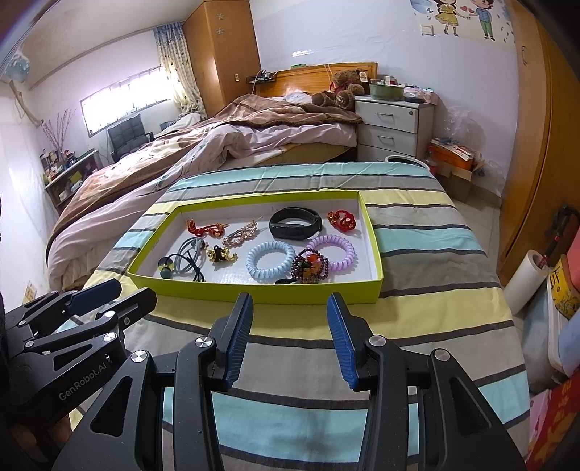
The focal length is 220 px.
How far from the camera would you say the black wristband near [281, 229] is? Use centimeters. 26.5 cm.
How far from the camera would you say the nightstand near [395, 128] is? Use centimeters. 100.5 cm.
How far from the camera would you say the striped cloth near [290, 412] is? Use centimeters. 12.7 cm.
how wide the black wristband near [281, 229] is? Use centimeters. 6.4 cm.
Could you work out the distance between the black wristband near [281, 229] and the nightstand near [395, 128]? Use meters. 1.132 m.
